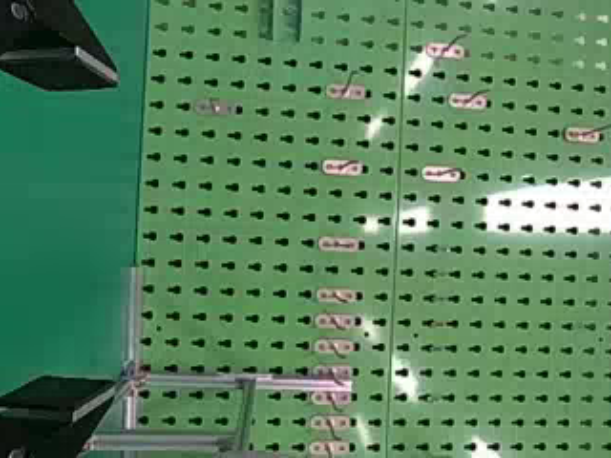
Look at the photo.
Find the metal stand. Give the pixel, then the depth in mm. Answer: (193, 378), 769 mm
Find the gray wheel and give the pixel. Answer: I don't see any gray wheel in this image.
